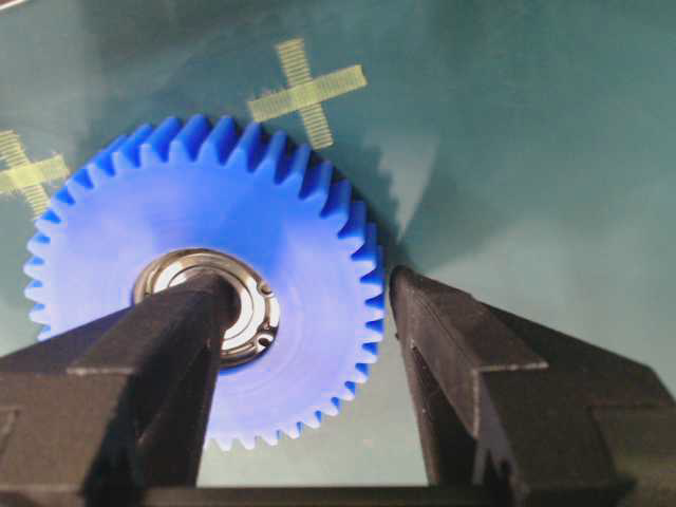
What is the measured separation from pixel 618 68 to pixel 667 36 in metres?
0.011

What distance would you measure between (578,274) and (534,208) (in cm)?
2.2

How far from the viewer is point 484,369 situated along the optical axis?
0.314 feet

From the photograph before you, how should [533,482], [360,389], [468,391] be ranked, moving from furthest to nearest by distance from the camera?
1. [360,389]
2. [468,391]
3. [533,482]

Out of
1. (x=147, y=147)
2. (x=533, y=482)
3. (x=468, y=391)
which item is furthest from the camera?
(x=147, y=147)

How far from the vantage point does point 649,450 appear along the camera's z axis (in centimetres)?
7.8

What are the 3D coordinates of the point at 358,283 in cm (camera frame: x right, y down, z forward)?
(0.6, 0.4, 15.4)

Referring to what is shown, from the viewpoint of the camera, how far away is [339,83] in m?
0.151

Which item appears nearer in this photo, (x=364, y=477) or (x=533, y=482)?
(x=533, y=482)

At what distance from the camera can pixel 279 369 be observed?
0.546 ft

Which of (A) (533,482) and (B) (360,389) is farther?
(B) (360,389)

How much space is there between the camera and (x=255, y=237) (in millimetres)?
149

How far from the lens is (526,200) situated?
0.533 feet

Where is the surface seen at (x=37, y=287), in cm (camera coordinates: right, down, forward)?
(-6.8, 0.6, 15.8)

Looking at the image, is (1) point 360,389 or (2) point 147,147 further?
(1) point 360,389

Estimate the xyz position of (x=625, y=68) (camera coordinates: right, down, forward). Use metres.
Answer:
(0.063, -0.042, 0.147)

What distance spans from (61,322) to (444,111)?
10.1 centimetres

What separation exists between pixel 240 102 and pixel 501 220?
0.221 feet

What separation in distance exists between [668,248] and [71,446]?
0.144 meters

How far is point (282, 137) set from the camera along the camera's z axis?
0.154 m

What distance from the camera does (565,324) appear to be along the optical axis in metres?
0.178

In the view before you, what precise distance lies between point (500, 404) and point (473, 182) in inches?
3.19

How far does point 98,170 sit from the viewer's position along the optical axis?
0.143 m
